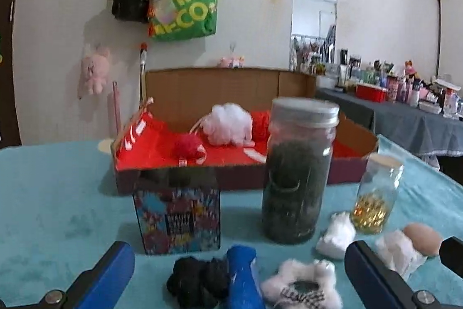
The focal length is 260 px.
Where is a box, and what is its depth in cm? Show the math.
Pixel: (176, 203)
Edges: (136, 213), (219, 207)
Apparent size = √((219 − 136)² + (213 − 207)²) = 83 px
Real size ≈ 6.7 cm
Distance from the camera = focal length × real size / apparent size = 260 × 6.7 / 83 = 21.0 cm
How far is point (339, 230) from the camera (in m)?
0.219
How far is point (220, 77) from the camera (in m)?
0.503
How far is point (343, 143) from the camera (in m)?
0.417
